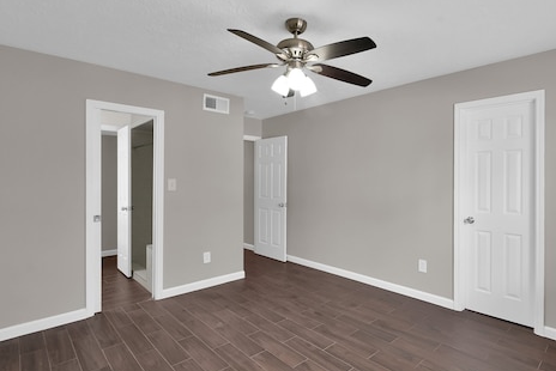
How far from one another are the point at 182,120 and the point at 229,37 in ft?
4.99

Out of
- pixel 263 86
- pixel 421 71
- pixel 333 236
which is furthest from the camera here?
pixel 333 236

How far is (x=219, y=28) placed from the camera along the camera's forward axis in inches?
93.1

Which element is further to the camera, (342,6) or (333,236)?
(333,236)

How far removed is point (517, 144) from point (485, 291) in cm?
148

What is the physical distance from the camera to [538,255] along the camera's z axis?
2.51 meters

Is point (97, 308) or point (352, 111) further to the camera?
point (352, 111)

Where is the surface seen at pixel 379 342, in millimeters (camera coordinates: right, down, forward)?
(859, 1318, 2532)

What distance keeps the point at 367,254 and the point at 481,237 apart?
1.38 meters

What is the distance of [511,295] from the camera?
9.06 feet

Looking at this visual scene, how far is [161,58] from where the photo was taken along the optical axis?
2996 mm

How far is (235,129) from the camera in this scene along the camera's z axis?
13.7ft

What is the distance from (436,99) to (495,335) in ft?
7.73

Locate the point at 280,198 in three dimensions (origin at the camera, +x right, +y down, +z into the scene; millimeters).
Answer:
(79, 207, 5171)

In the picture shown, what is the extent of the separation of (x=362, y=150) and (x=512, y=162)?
67.3 inches

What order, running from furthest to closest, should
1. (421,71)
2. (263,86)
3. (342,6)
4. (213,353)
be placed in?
(263,86) → (421,71) → (213,353) → (342,6)

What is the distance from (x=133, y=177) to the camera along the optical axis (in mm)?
4708

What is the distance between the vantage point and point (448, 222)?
3143mm

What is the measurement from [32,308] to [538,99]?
480 centimetres

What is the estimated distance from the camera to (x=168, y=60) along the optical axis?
3049 millimetres

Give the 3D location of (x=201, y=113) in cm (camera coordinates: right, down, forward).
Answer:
(-91, -89, 392)

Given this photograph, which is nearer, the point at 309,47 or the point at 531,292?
the point at 309,47

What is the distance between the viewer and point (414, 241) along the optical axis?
3453 mm
